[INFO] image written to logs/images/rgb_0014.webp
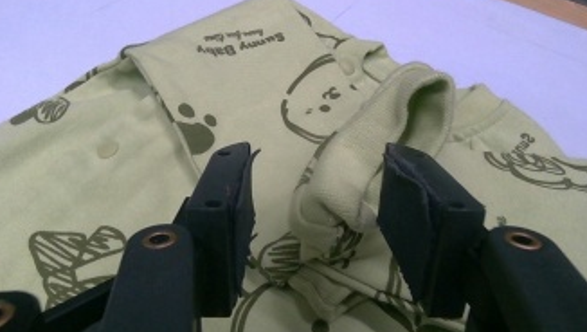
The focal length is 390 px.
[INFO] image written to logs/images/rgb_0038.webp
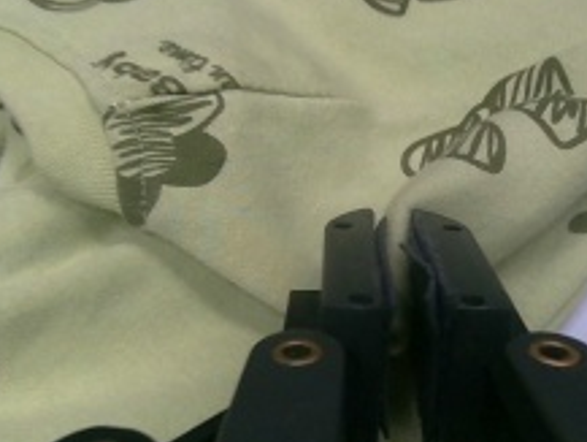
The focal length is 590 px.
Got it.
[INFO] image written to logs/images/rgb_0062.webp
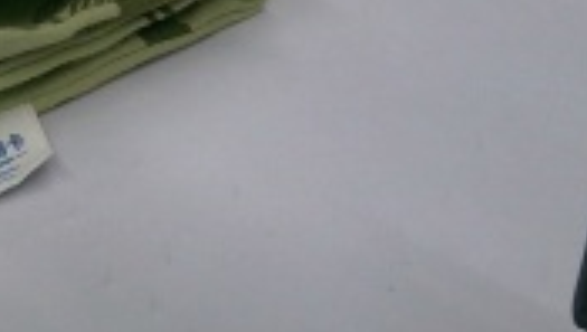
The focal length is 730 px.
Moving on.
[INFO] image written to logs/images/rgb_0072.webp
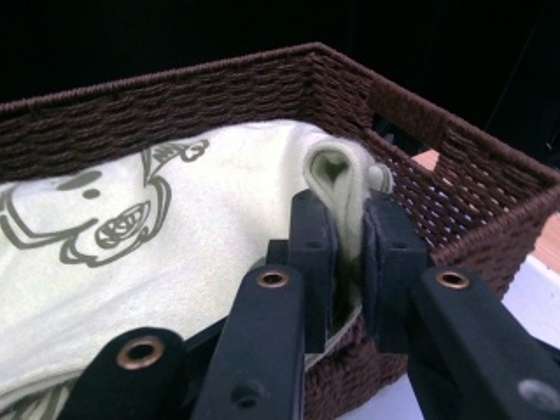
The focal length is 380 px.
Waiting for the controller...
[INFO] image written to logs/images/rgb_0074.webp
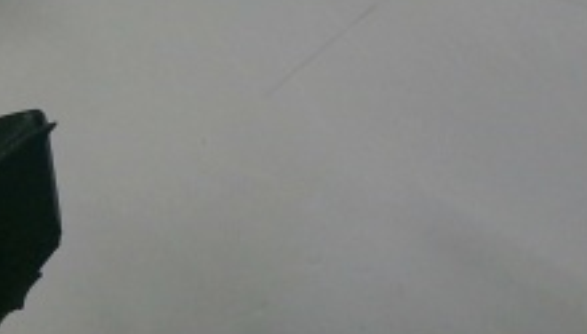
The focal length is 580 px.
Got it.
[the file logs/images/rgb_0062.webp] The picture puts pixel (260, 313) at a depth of 13.4 cm.
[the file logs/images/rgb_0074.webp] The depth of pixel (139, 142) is 18.5 cm.
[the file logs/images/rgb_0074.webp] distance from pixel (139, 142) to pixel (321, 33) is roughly 8.9 cm
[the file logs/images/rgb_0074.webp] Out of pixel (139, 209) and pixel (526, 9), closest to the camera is pixel (139, 209).
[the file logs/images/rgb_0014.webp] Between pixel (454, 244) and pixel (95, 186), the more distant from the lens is pixel (95, 186).
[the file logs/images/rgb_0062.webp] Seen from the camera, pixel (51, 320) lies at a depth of 12.7 cm.
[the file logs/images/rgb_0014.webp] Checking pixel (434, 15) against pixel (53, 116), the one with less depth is pixel (53, 116).
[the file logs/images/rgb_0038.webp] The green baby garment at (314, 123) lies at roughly 11.7 cm from the camera.
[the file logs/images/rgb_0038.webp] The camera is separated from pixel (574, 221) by 11.4 cm.
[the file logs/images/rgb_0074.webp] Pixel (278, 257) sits 15.5 cm from the camera.
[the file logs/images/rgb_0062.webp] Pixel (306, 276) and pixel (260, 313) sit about 1.3 cm from each other.
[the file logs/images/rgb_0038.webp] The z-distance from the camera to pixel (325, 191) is 11.0 cm.
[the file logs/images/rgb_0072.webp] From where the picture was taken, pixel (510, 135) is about 123.9 cm away.
